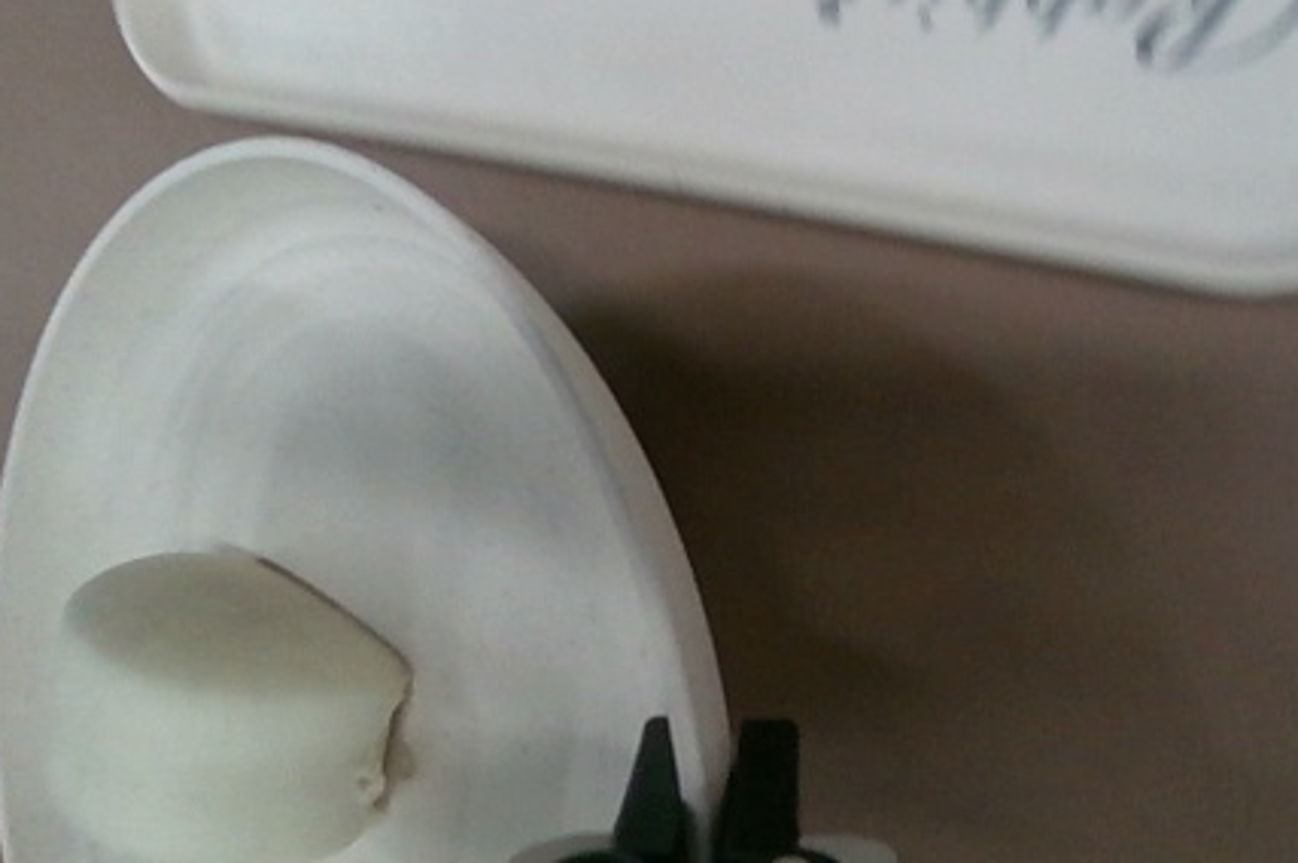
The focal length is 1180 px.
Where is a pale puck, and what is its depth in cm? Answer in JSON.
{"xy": [226, 703], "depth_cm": 19.2}
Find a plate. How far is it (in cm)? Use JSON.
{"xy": [338, 566], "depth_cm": 21.1}
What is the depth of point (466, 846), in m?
0.199
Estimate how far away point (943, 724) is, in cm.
21.6
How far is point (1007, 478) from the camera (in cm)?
21.0
